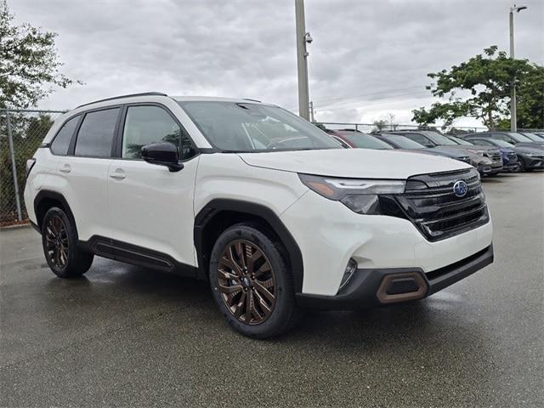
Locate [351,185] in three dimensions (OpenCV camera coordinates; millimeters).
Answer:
(481, -111, 2910)

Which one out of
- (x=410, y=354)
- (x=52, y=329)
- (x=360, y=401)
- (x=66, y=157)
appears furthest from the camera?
(x=66, y=157)

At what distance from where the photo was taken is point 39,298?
455cm

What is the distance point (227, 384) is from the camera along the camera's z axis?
9.19 feet

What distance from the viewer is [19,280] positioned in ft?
17.1

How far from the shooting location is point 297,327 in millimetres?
3580

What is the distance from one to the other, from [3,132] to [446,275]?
341 inches

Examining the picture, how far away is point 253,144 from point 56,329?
2.10 m

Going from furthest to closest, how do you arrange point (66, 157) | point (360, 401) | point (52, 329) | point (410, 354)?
point (66, 157)
point (52, 329)
point (410, 354)
point (360, 401)

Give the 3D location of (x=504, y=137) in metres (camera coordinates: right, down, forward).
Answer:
(10.25, -2.94, 21.22)

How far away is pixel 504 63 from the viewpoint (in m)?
28.2

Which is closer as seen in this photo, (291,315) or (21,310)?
(291,315)

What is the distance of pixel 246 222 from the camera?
133 inches

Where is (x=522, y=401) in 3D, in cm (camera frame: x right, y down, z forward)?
(131, 103, 252)

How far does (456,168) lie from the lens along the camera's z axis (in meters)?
3.32

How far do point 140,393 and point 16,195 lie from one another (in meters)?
7.69

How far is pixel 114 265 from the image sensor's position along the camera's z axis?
574 cm

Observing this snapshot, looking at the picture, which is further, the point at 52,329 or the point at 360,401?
the point at 52,329

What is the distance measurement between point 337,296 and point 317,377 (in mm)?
493

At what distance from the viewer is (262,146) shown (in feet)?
12.5

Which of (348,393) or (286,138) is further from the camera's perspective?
(286,138)

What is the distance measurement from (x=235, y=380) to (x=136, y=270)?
296cm

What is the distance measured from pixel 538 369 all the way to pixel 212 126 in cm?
277
